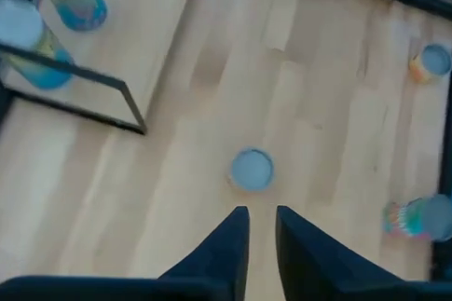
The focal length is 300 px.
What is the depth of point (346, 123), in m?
0.529
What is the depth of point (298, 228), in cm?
8.5
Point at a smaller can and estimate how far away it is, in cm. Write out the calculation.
Location: (431, 64)
Edges: (415, 79), (446, 50)
Apparent size = √((446 − 415)² + (79 − 50)²) = 42 px
True size ≈ 7.5 cm
Depth = focal length × true size / apparent size = 300 × 7.5 / 42 = 53.6 cm
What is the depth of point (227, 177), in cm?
48.0
